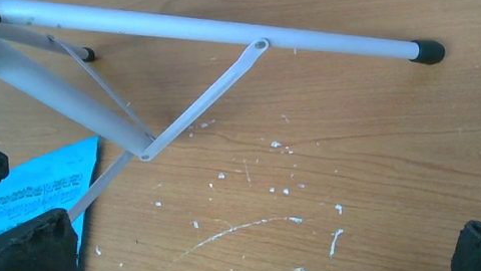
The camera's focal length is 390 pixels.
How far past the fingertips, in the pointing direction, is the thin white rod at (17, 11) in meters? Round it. 0.12
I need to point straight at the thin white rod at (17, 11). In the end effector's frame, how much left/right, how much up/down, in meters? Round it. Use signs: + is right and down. [-0.12, -0.02]
